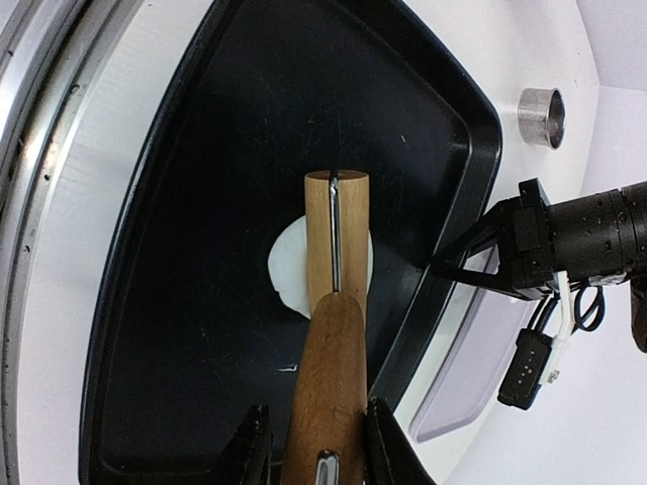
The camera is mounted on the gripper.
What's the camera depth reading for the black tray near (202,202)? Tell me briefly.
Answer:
Approximately 0.158 meters.
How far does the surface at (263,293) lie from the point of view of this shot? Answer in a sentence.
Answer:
Its depth is about 0.191 meters.
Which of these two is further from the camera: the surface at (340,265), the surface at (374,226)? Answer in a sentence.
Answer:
I think the surface at (374,226).
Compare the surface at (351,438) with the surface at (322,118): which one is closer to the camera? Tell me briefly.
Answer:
The surface at (351,438), I think.
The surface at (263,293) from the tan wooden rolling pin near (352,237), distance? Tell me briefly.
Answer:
Straight line: 0.067 meters.
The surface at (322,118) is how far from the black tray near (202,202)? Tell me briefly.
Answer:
Roughly 0.079 meters in a straight line.
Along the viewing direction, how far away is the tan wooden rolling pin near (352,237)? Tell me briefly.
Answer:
Looks like 0.152 meters.
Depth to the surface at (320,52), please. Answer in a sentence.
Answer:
It's 0.169 meters away.
